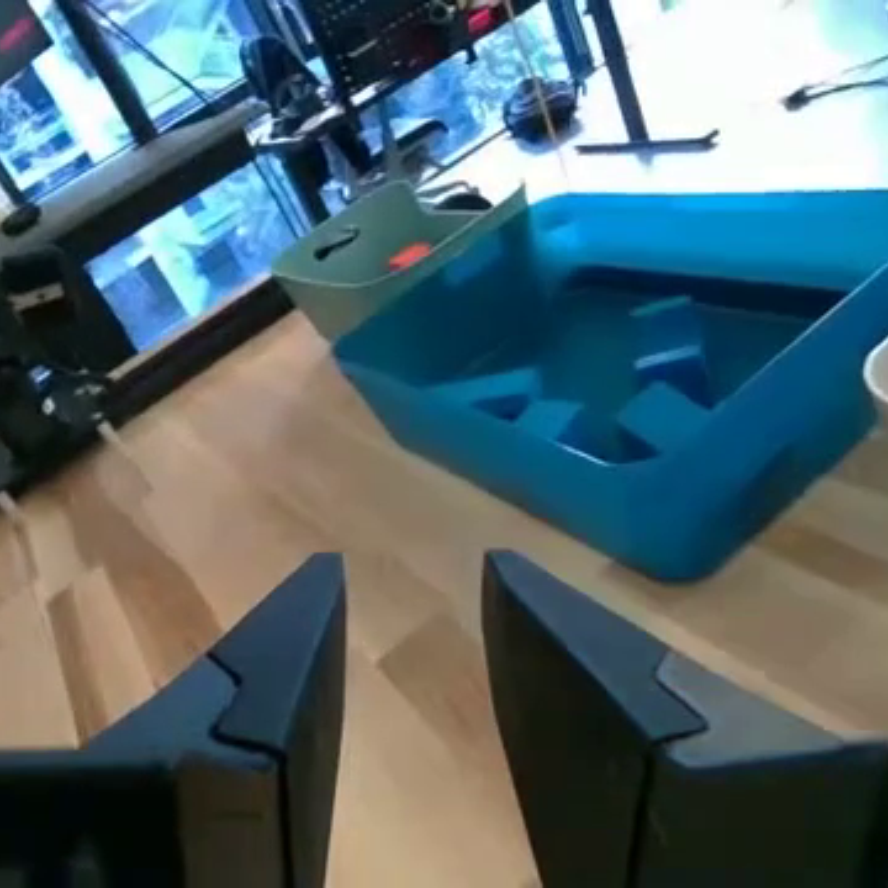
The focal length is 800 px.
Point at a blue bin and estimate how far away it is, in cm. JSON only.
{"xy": [805, 270], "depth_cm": 38.4}
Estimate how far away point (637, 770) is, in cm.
6.0
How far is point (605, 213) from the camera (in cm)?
48.0
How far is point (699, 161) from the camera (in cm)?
288.7
